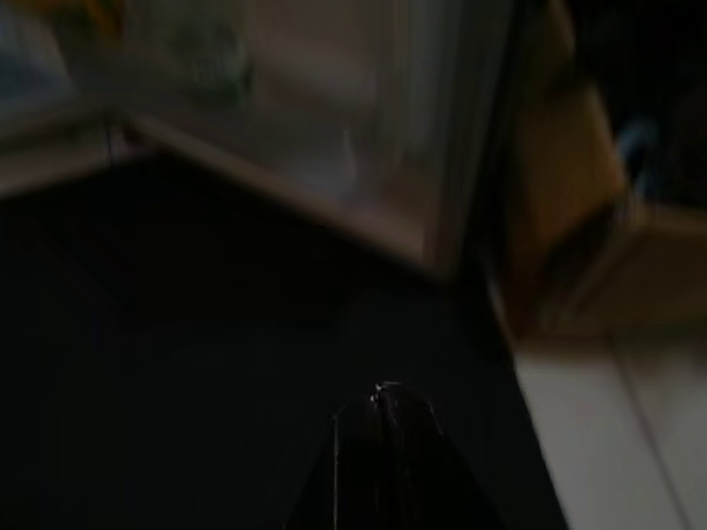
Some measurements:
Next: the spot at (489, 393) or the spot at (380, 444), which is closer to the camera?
spot at (380, 444)
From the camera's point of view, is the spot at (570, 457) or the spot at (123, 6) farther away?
spot at (570, 457)
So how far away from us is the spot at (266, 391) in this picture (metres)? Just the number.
0.723
